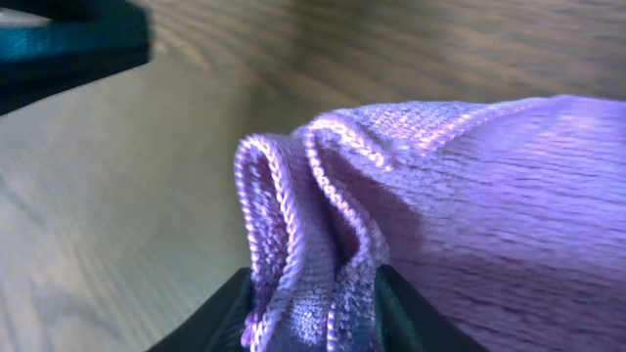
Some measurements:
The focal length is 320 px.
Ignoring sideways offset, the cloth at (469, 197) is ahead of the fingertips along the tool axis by 40 millimetres.
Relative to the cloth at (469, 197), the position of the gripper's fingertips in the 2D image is lower.
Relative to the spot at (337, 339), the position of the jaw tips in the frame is higher.
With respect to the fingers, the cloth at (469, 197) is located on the right.
